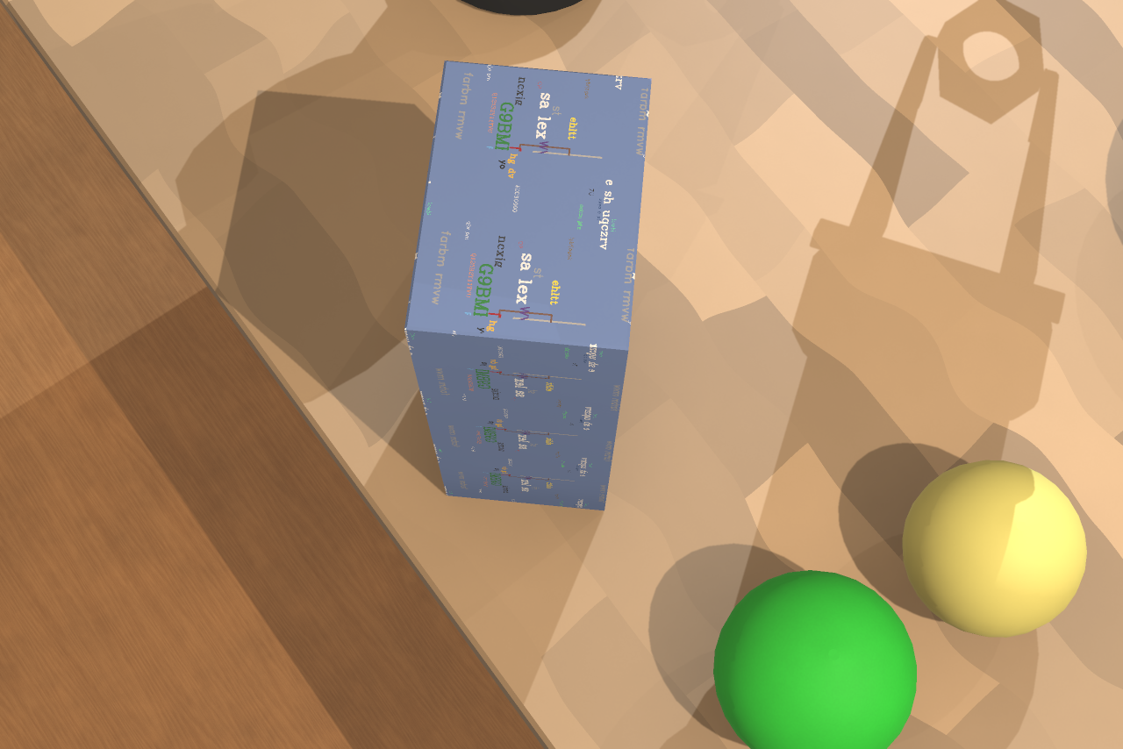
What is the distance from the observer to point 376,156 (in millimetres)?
612

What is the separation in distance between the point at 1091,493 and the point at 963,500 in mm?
96

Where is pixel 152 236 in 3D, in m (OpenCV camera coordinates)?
(-0.387, -0.131, 1.284)

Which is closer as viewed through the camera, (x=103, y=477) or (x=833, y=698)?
(x=833, y=698)

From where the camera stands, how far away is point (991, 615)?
0.49m

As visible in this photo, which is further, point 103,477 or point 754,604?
point 103,477

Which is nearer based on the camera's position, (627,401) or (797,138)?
(627,401)

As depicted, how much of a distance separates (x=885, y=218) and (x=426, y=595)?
671 millimetres

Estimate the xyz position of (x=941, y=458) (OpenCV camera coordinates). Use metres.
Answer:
(0.158, 0.035, 0.564)

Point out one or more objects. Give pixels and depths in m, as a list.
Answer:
- box (528, 279): 0.396 m

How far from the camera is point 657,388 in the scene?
1.881ft

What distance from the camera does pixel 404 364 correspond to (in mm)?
576

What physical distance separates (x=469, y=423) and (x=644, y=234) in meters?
0.17

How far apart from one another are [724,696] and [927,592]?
87mm

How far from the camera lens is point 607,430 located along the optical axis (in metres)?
0.46

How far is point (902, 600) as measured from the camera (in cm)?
54.2

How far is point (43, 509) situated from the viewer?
1.19m

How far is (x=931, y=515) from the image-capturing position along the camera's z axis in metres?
0.50
